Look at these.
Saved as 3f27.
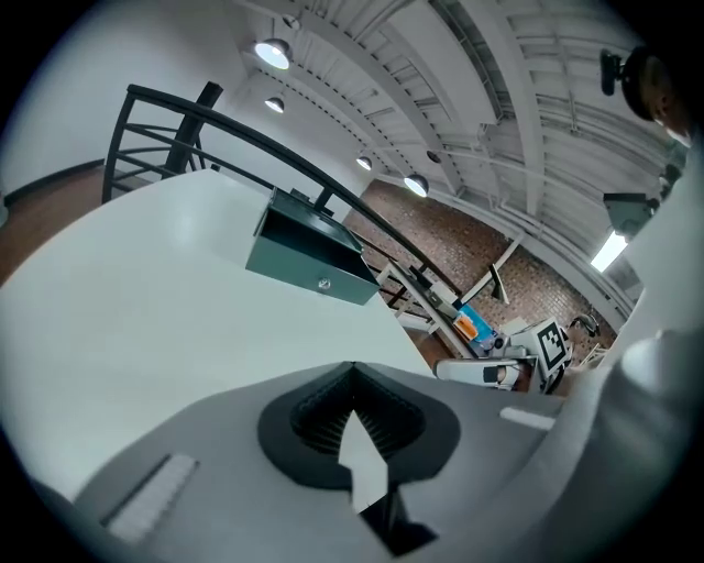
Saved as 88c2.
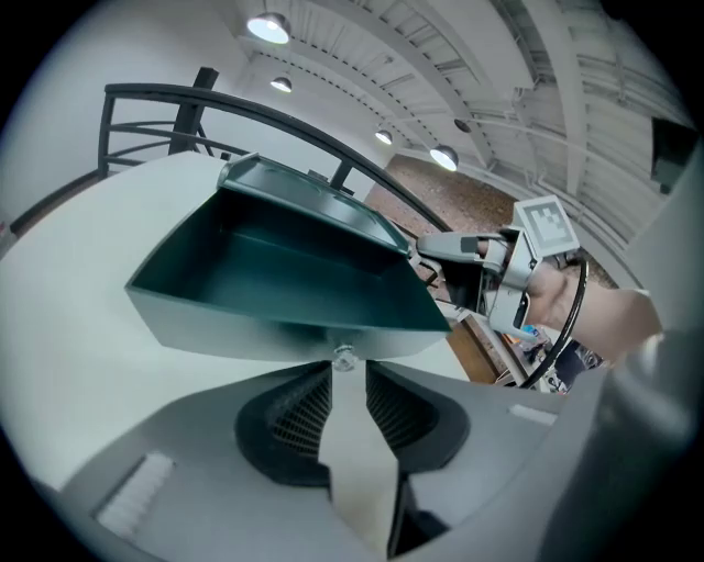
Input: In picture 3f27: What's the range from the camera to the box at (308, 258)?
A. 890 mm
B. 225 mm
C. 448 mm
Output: B. 225 mm
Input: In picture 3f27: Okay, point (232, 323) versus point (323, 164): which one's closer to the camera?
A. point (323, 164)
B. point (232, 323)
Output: B. point (232, 323)
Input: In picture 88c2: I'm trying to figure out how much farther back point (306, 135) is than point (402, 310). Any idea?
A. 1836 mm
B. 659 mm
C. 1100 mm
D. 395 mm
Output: D. 395 mm
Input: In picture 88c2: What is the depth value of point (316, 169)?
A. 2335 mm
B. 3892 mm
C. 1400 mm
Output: B. 3892 mm
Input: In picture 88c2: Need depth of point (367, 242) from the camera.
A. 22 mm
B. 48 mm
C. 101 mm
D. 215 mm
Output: D. 215 mm
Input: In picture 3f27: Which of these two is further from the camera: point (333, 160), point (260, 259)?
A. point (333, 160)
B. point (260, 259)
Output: A. point (333, 160)
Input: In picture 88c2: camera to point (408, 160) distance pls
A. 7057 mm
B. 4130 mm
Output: B. 4130 mm
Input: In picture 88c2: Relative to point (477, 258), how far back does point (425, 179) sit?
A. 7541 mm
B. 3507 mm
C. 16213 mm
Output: B. 3507 mm
